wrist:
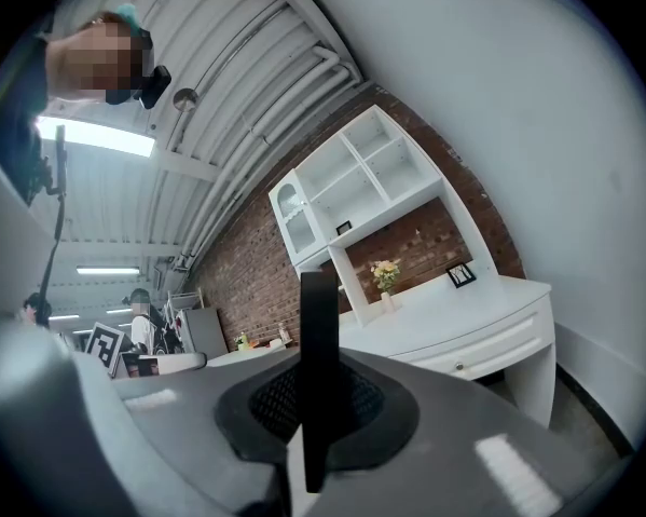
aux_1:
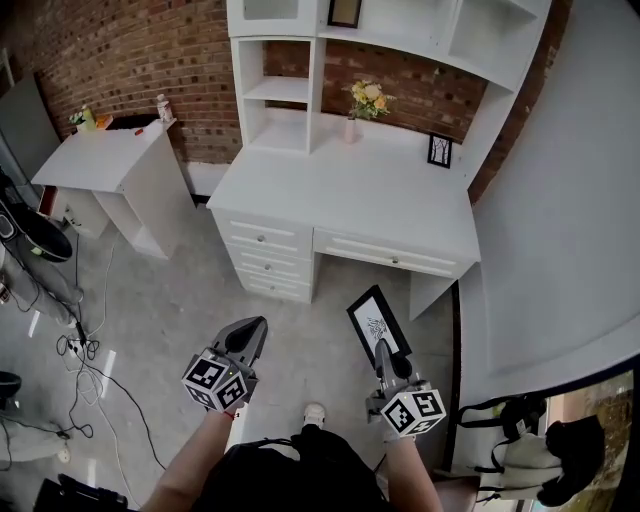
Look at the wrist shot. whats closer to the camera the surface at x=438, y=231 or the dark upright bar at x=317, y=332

I'd say the dark upright bar at x=317, y=332.

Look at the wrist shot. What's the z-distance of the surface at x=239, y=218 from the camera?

Its depth is about 2.001 meters.

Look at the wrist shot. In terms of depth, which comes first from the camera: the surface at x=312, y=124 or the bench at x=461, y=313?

the bench at x=461, y=313

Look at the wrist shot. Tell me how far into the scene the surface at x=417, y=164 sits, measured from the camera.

0.786 meters from the camera.

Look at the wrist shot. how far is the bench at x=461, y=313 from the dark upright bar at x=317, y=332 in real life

roughly 0.592 meters

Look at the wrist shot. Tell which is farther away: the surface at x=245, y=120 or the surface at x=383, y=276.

Farther: the surface at x=245, y=120

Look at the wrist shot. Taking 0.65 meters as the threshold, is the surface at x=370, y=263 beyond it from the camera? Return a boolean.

True

